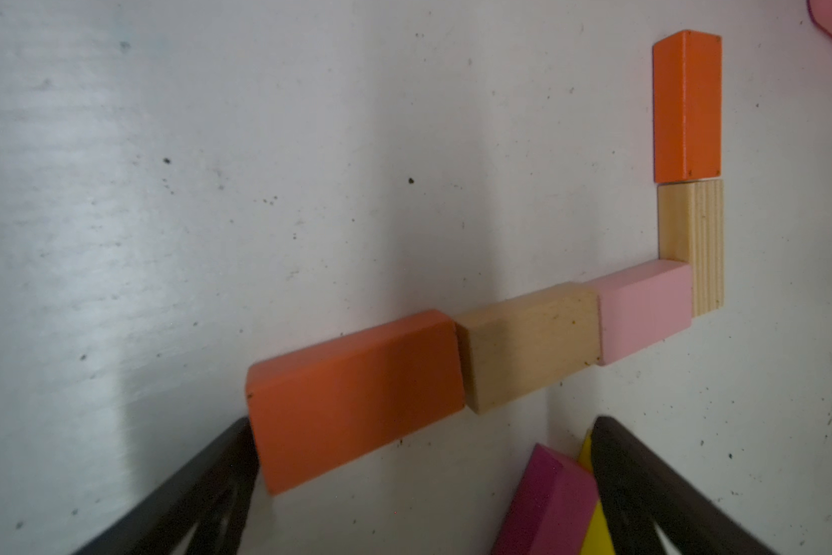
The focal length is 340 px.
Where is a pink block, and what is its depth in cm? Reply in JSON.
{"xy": [645, 294], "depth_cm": 14.7}
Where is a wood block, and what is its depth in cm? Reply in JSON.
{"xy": [528, 340], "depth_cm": 12.2}
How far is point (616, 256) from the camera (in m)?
0.158
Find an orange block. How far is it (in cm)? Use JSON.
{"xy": [344, 395], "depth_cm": 9.5}
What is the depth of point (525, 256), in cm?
13.5
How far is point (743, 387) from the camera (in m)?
0.228
